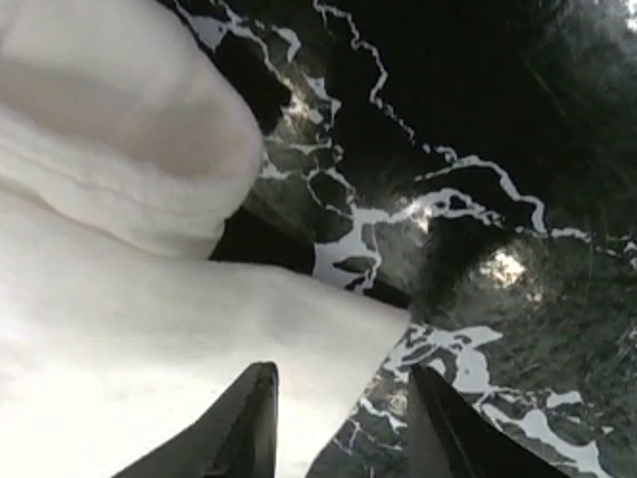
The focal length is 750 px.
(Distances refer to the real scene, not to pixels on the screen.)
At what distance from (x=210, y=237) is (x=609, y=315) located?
0.265 ft

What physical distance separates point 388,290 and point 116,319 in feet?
0.181

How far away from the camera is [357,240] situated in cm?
14.9

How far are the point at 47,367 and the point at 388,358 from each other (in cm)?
7.3

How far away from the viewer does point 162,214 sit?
0.138 m

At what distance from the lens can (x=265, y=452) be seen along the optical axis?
126mm

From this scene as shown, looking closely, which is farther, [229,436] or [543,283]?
[543,283]

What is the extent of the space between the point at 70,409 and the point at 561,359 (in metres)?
0.109

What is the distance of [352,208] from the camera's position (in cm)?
14.5

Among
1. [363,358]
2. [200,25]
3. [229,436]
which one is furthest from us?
[363,358]

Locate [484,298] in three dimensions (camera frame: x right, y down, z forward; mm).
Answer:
(34, 12, 151)

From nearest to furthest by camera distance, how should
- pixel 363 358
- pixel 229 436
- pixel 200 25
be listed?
pixel 229 436, pixel 200 25, pixel 363 358

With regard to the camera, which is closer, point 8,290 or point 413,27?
point 413,27

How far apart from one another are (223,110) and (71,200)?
0.034 m

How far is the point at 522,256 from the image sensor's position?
0.473 ft

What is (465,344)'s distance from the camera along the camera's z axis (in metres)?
0.159

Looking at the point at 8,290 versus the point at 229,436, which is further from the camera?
the point at 8,290

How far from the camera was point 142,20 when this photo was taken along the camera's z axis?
0.411 feet

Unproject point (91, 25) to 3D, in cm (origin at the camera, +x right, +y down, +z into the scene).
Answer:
(-3.7, -3.5, 12.6)

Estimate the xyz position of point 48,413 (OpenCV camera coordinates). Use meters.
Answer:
(-0.060, 0.039, 0.168)

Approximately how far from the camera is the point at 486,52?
0.407 ft

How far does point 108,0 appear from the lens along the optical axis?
124 millimetres

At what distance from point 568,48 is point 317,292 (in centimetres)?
6.4
